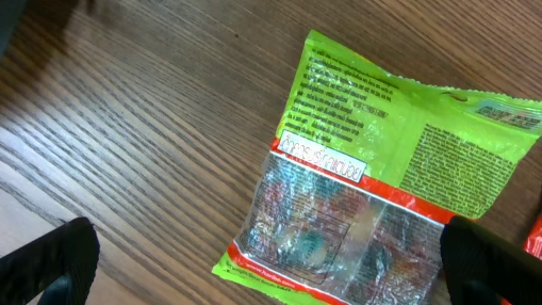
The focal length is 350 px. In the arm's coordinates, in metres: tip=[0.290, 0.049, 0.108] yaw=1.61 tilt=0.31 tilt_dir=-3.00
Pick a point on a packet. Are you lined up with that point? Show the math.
Packet: at (396, 154)
Spot straight below the gripper: (276, 145)
Offset right in the image ≈ 0.066 m
Offset up in the image ≈ -0.001 m
Image right, in the arm's axes = (cos(yaw), sin(yaw)) = (cos(1.61), sin(1.61)) = (-0.039, 0.999)
Image up, in the arm's axes = (-sin(yaw), cos(yaw)) = (-0.999, -0.039)
Move = offset right · image right + offset up · image up = 0.066 · (-0.039, 0.999) + (-0.001) · (-0.999, -0.039) = (-0.002, 0.066) m
Goal = tip + move = (0.290, 0.049) + (-0.002, 0.066) = (0.288, 0.115) m
Length of the move = √((-0.002)² + 0.066²) = 0.066 m
Lined up (within 0.02 m)? 0.066 ≥ 0.02, so no
